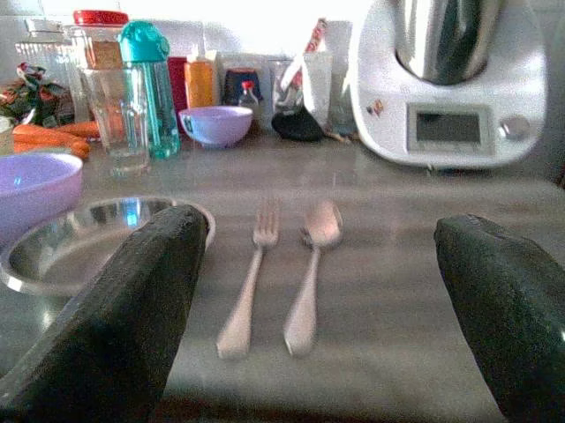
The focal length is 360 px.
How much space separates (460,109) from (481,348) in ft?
1.803

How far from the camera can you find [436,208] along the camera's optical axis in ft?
1.385

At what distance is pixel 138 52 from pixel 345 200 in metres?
0.393

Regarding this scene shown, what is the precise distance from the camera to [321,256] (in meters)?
0.319

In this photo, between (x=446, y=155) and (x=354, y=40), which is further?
(x=354, y=40)

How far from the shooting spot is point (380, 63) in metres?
0.597

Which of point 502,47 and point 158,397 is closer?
point 158,397

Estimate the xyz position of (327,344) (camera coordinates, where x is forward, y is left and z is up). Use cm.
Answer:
(22.5, -2.7, -8.7)

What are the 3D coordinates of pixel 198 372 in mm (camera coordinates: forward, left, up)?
(207, 50, -96)

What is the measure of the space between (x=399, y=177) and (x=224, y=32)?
1.753 feet

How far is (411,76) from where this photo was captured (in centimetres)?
58.0

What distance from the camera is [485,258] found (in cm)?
7.8

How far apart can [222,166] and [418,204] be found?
29.8 centimetres

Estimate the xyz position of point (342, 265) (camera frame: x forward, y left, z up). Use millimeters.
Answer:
(306, -50, -51)

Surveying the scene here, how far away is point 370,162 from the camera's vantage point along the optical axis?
0.600 metres

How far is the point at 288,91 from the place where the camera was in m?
0.762

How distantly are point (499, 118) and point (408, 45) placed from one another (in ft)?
0.606

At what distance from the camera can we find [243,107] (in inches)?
29.66

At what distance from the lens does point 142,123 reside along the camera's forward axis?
20.34 inches

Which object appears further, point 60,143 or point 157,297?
point 60,143

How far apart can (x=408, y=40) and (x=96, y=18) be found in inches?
23.87

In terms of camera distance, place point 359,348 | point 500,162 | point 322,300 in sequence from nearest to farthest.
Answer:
point 359,348, point 322,300, point 500,162

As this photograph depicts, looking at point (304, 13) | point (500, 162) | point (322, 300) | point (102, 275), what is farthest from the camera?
point (304, 13)
